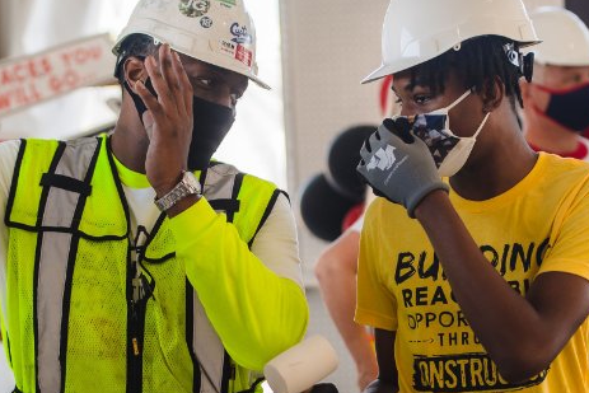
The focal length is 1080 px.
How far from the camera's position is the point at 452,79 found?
217 centimetres

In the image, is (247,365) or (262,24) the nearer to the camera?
(247,365)

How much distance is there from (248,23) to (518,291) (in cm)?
86

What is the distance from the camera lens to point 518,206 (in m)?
2.09

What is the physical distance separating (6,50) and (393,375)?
12.9ft

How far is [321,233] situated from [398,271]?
275 centimetres

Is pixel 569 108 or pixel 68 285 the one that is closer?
pixel 68 285

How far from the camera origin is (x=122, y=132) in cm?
234

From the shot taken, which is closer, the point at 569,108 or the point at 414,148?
the point at 414,148

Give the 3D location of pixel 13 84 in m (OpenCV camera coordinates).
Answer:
(-1.28, -0.51, 4.95)

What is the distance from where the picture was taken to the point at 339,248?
3791 mm

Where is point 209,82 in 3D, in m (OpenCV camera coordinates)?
(-0.18, -0.24, 2.29)

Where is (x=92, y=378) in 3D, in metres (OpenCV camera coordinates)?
(-0.40, 0.36, 2.13)

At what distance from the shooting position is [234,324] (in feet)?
6.70

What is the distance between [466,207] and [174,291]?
0.60m

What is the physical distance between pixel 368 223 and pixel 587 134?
2791 mm

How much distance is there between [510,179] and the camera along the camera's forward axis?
2.14 meters

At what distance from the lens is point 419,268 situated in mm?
2153

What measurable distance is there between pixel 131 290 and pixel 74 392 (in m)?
0.23

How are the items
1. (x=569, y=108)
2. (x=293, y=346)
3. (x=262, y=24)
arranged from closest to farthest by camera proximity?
(x=293, y=346) → (x=569, y=108) → (x=262, y=24)

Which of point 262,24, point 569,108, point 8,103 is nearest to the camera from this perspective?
point 569,108

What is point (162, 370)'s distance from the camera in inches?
83.7

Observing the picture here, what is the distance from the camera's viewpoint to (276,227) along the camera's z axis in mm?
2230
